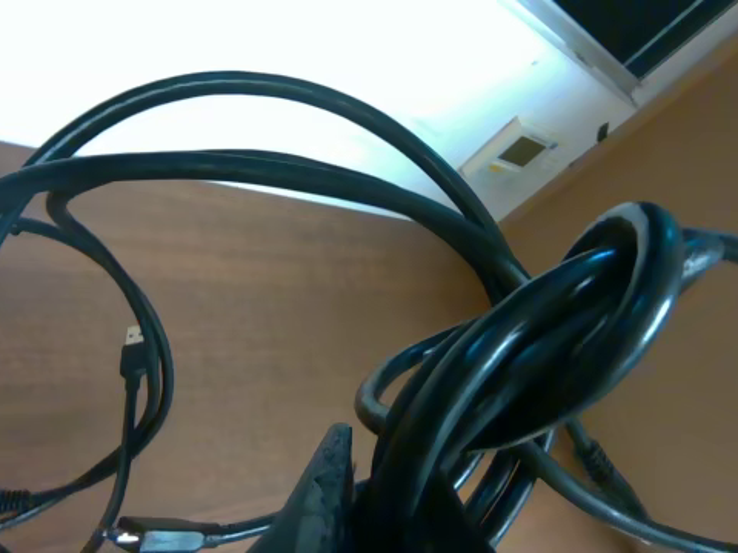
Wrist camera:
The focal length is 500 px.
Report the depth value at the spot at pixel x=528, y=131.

76.3 centimetres

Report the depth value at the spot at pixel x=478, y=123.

72.2 centimetres

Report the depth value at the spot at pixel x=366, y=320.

69.2 centimetres

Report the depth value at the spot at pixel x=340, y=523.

6.2 centimetres

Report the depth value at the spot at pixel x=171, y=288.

53.2 centimetres

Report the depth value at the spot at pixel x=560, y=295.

7.9 centimetres

